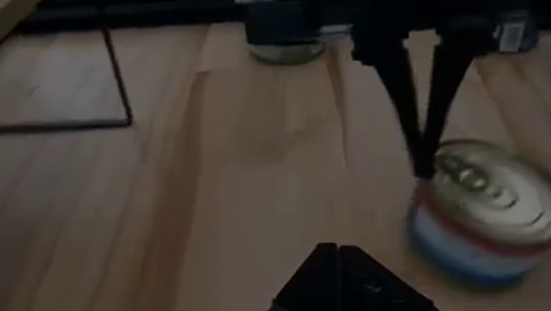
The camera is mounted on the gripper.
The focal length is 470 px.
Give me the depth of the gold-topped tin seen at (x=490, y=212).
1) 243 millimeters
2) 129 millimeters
1
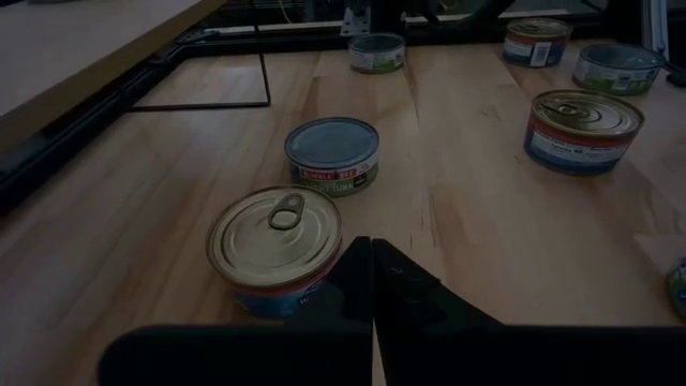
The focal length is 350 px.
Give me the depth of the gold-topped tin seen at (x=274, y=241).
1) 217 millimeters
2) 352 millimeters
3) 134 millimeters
1
